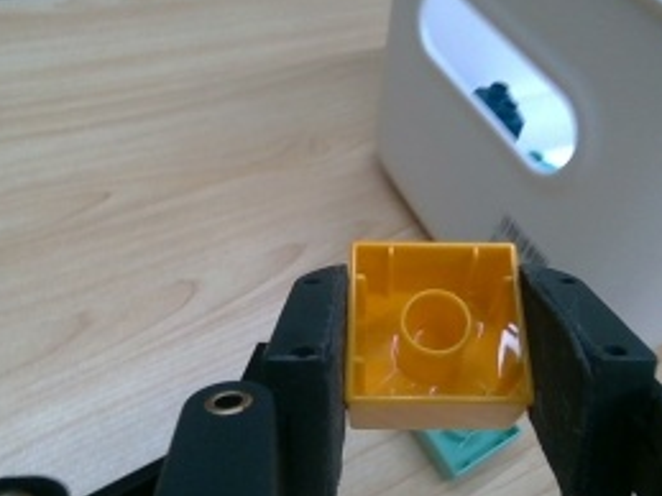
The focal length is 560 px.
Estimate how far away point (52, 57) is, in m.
0.30
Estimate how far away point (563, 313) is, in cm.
8.5
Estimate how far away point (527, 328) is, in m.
0.10
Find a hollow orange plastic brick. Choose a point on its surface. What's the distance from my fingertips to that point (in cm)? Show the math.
Where the fingertips would meet: pixel (426, 319), depth ≈ 11.4 cm
Hollow orange plastic brick: pixel (435, 366), depth ≈ 9.6 cm
Forward = object depth - fingertip depth = 9.6 - 11.4 = -1.8 cm
Right of the fingertips ≈ 0.0 cm
Down from the fingertips ≈ 0.7 cm
Total distance = √(forward² + right² + down²) = √((-1.8)² + 0.0² + 0.7²) = 1.9 cm
